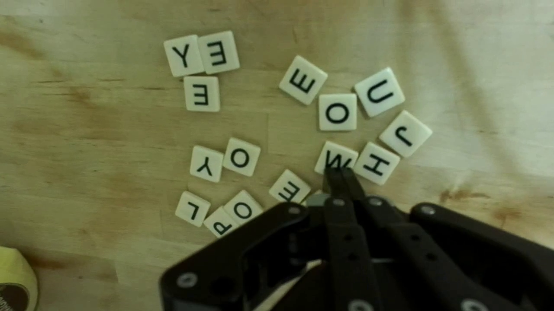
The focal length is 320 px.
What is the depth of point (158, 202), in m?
0.208
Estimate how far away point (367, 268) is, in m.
0.083
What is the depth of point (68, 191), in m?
0.219
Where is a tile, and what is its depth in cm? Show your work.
Location: (304, 78)
Edge pixels: (287, 70), (319, 90)
Apparent size = √((319 - 287)² + (90 - 70)²) = 38 px
Real size ≈ 1.9 cm
Depth = focal length × real size / apparent size = 320 × 1.9 / 38 = 16.0 cm
